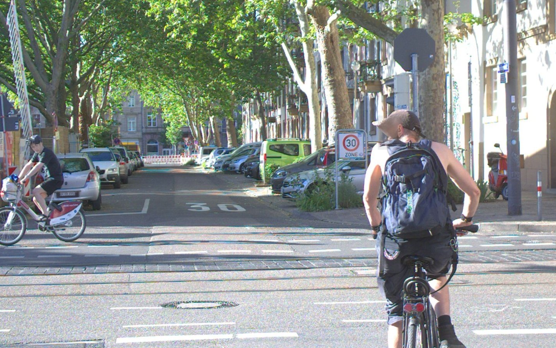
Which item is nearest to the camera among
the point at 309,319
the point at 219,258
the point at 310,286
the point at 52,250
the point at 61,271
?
the point at 309,319

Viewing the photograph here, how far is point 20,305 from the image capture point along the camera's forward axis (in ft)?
45.1

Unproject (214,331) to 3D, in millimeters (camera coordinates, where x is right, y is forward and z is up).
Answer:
(-544, 11480, -1350)

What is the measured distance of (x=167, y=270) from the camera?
1820cm

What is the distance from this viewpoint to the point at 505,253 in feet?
65.9

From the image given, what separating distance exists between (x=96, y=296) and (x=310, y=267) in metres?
4.47

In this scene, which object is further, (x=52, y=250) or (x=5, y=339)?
(x=52, y=250)

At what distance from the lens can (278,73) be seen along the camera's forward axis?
74224mm

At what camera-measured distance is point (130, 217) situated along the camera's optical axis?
3095 cm

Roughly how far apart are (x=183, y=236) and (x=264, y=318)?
12104 mm

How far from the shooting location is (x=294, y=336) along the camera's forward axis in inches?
438

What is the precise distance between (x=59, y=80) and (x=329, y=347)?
59918mm

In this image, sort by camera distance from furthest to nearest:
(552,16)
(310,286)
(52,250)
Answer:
1. (552,16)
2. (52,250)
3. (310,286)

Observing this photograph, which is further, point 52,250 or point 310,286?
point 52,250

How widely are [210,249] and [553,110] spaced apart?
59.1ft

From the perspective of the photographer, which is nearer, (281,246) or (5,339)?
(5,339)

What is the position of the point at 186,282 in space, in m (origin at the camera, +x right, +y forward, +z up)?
(-1.11, 16.19, -1.31)

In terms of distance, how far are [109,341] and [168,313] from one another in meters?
1.90

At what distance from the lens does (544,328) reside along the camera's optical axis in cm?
1154

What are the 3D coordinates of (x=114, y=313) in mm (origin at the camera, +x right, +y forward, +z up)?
(-1573, 12779, -1329)

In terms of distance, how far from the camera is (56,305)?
1372 cm

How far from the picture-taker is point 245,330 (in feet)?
37.6

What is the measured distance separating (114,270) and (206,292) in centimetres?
332
